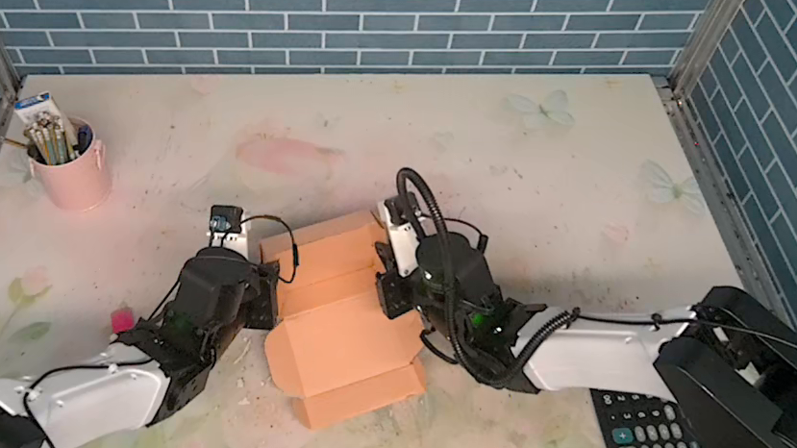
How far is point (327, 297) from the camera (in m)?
0.927
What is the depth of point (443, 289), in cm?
71.1
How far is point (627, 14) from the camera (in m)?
1.172
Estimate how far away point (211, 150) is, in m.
1.145
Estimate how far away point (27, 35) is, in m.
1.193
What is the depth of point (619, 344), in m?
0.558
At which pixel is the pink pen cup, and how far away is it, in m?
(88, 176), 1.012 m
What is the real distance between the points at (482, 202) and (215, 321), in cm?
52.3
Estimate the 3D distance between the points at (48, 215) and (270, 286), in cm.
44.7
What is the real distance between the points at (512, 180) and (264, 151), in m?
0.396
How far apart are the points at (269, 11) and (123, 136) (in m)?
0.314
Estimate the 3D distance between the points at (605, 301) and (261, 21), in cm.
67.5
